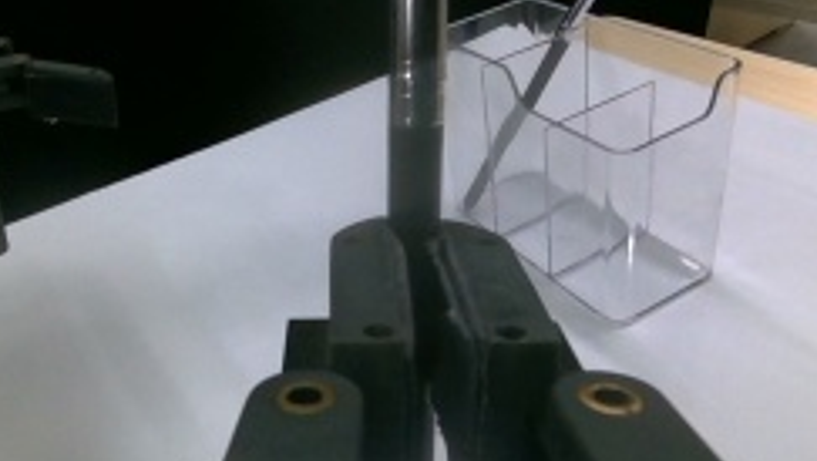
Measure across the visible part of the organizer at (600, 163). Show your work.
True span ≈ 11.8 cm
Edge pixels: (560, 285), (600, 19)
Apparent span = √((600 - 560)² + (285 - 19)²) = 269 px
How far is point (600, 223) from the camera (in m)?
0.283
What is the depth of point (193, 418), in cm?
31.3
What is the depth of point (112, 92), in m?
0.308
